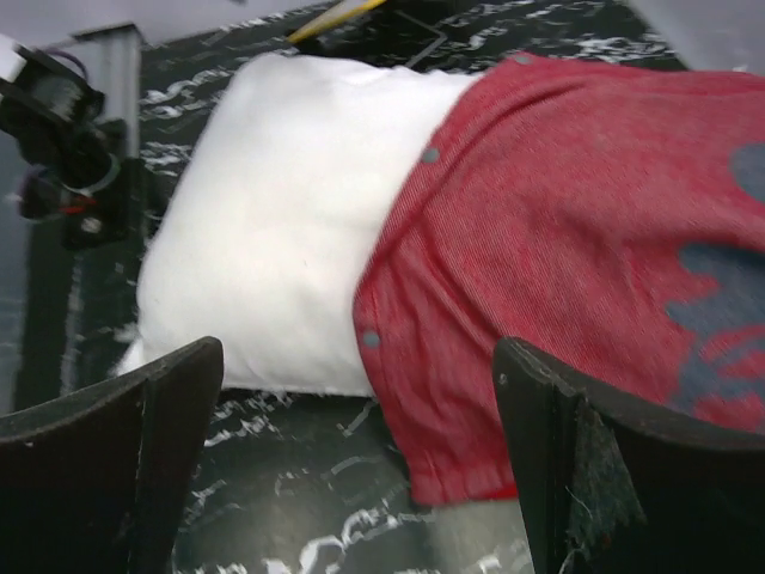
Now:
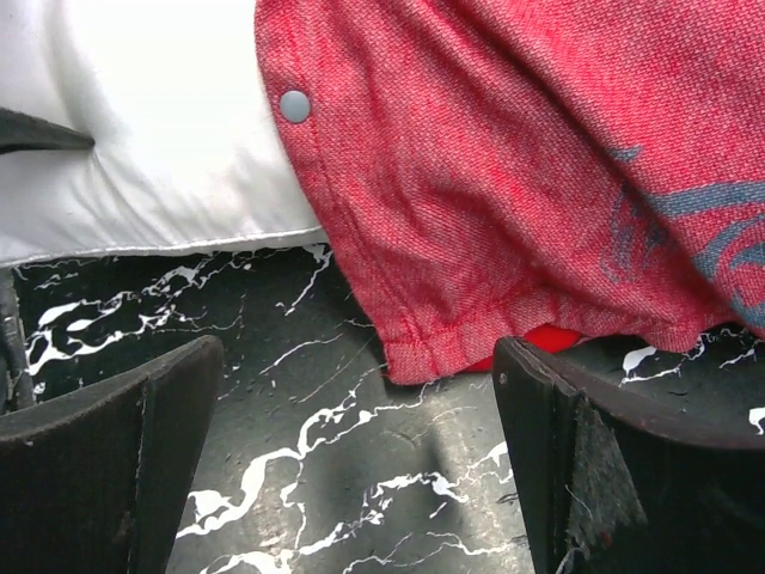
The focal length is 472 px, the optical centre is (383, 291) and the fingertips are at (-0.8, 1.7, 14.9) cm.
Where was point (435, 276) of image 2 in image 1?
[449, 441]
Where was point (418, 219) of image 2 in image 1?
[440, 409]
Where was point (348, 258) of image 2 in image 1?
[392, 421]
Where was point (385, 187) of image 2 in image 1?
[421, 389]
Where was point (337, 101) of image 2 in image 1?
[397, 339]
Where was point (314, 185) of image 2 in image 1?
[377, 382]
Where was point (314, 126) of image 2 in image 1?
[382, 352]
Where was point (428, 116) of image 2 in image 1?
[450, 358]
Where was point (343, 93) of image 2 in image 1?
[401, 335]
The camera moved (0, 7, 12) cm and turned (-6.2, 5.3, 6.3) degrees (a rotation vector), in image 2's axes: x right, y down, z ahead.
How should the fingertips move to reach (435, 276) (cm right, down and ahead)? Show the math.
Same point in image 1: (449, 441)
Lens distortion: small
With the camera's turn undone = (449, 441) rotated by (6.2, -5.3, -6.3) degrees = (416, 380)
Disparity in y = 380 - 276 = 104 px
Pixels from centre = 380 - 291 = 89 px
Depth = (focal length * move down - pixels from centre * move ahead) / disparity = (472 * 7 - 89 * 12) / 104 = (3304 - 1068) / 104 = 2236 / 104 = 21.5 cm
Right of the camera = (x - centre x) * depth / focal length = (435 - 383) * 21.5 / 472 = 2.4 cm
Down from the camera = (y - centre y) * depth / focal length = (276 - 291) * 21.5 / 472 = -0.7 cm
Offset = (right, down, depth) - fingertips = (2.4, -0.7, 21.5) - (-0.8, 1.7, 14.9) = (3.2, -2.4, 6.6) cm
Between the fingers? no
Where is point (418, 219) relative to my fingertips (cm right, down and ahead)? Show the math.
Same point in image 1: (440, 409)
Lens distortion: small
With the camera's turn undone = (440, 409) rotated by (6.2, -5.3, -6.3) degrees = (405, 351)
Disparity in y = 351 - 219 = 132 px
Pixels from centre = 351 - 291 = 60 px
Depth = (focal length * move down - pixels from centre * move ahead) / disparity = (472 * 7 - 60 * 12) / 132 = (3304 - 720) / 132 = 2584 / 132 = 19.6 cm
Right of the camera = (x - centre x) * depth / focal length = (418 - 383) * 19.6 / 472 = 1.5 cm
Down from the camera = (y - centre y) * depth / focal length = (219 - 291) * 19.6 / 472 = -3.0 cm
Offset = (right, down, depth) - fingertips = (1.5, -3.0, 19.6) - (-0.8, 1.7, 14.9) = (2.3, -4.7, 4.7) cm
Between the fingers? no
